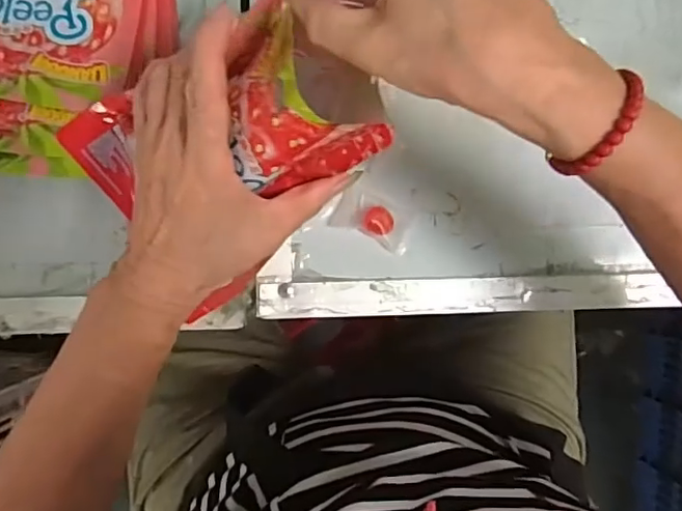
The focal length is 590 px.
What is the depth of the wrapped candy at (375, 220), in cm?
40.5
